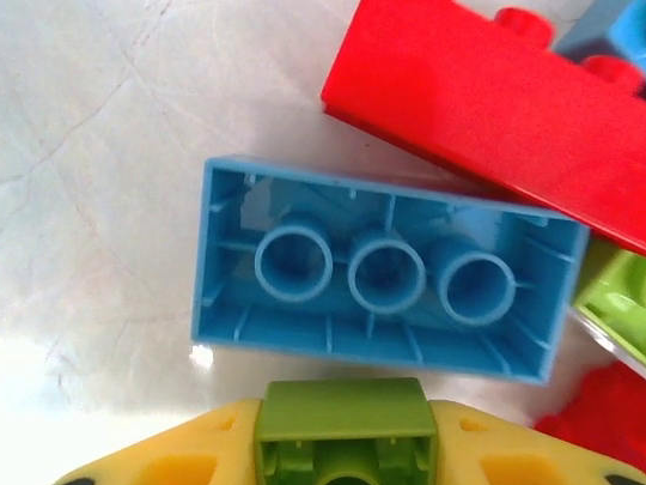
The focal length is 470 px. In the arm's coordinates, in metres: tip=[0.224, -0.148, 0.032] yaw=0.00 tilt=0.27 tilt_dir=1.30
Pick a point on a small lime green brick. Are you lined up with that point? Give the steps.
Small lime green brick: pixel (345, 442)
Spot straight below the gripper: (347, 428)
Error right in the image: about -0.001 m
Error up in the image: about 0.003 m
Image right, in the arm's axes = (cos(yaw), sin(yaw)) = (cos(0.00), sin(0.00)) = (1.000, 0.000)
Image up, in the arm's axes = (-sin(yaw), cos(yaw)) = (0.000, 1.000)
Move = error right * image right + error up * image up = -0.001 * (1.000, 0.000) + 0.003 * (0.000, 1.000) = (-0.001, 0.003) m
Goal = tip + move = (0.224, -0.148) + (-0.001, 0.003) = (0.223, -0.145) m
Distance to move = sqrt((-0.001)^2 + 0.003^2) = 0.003 m
Lined up (within 0.02 m)? 0.003 < 0.02, so yes
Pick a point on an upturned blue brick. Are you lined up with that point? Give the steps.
Upturned blue brick: pixel (387, 273)
Spot straight below the gripper: (347, 428)
Error right in the image: about 0.008 m
Error up in the image: about 0.031 m
Image right, in the arm's axes = (cos(yaw), sin(yaw)) = (cos(0.00), sin(0.00)) = (1.000, 0.000)
Image up, in the arm's axes = (-sin(yaw), cos(yaw)) = (0.000, 1.000)
Move = error right * image right + error up * image up = 0.008 * (1.000, 0.000) + 0.031 * (0.000, 1.000) = (0.008, 0.031) m
Goal = tip + move = (0.224, -0.148) + (0.008, 0.031) = (0.232, -0.117) m
Distance to move = sqrt(0.008^2 + 0.031^2) = 0.032 m
Lined up (within 0.02 m)? 0.032 >= 0.02, so no
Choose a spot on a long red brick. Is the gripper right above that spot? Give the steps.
Long red brick: pixel (530, 110)
Spot straight below the gripper: (347, 428)
Error right in the image: about 0.025 m
Error up in the image: about 0.059 m
Image right, in the arm's axes = (cos(yaw), sin(yaw)) = (cos(0.00), sin(0.00)) = (1.000, 0.000)
Image up, in the arm's axes = (-sin(yaw), cos(yaw)) = (0.000, 1.000)
Move = error right * image right + error up * image up = 0.025 * (1.000, 0.000) + 0.059 * (0.000, 1.000) = (0.025, 0.059) m
Goal = tip + move = (0.224, -0.148) + (0.025, 0.059) = (0.249, -0.089) m
Distance to move = sqrt(0.025^2 + 0.059^2) = 0.064 m
Lined up (within 0.02 m)? 0.064 >= 0.02, so no
